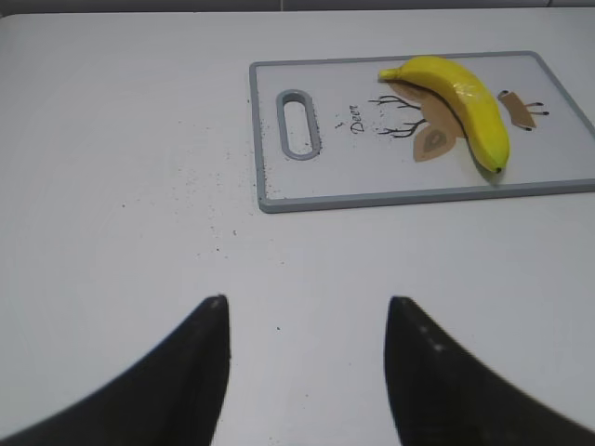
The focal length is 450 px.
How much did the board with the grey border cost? I can't tell its price from a photo.
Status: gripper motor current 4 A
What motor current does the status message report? 4 A
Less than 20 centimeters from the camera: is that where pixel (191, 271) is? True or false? False.
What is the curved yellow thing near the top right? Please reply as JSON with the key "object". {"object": "banana"}
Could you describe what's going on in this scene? A banana rests on a light board with a grey border and some brown and dark printed shapes, and the board has an elongated slot near its left end. The board lies on a white surface dotted with small dark specks. Two dark, blurry gripper fingers reach in from the bottom of the view.
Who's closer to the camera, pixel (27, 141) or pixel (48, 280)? Pixel (48, 280).
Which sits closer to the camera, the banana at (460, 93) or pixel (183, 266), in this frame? Pixel (183, 266).
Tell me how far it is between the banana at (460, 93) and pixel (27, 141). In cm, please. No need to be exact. 45 centimeters.
